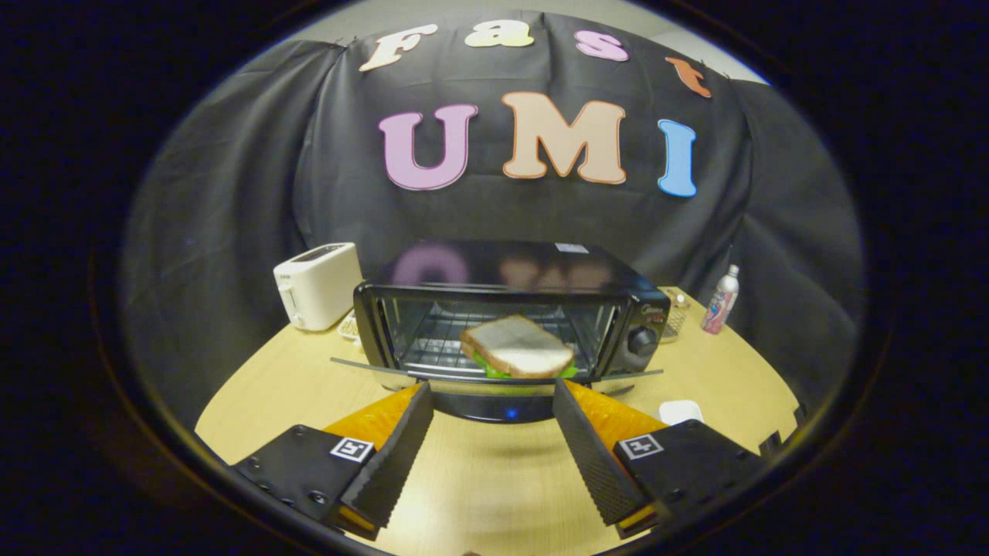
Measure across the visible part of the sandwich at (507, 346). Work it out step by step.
Real size ≈ 13.1 cm
Opposite edges: (460, 346), (566, 346)
Size in pixels = 566 − 460 = 106 px
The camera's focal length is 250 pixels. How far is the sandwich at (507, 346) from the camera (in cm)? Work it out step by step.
Distance from the camera = focal length × real size ÷ size in pixels = 250 × 13.1 ÷ 106 = 30.9 cm
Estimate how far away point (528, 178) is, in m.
0.609
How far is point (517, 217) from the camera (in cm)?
66.2
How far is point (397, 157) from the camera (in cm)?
59.6
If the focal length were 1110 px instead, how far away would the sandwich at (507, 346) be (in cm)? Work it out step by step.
Distance from the camera = focal length × real size ÷ size in pixels = 1110 × 13.1 ÷ 106 = 137.2 cm
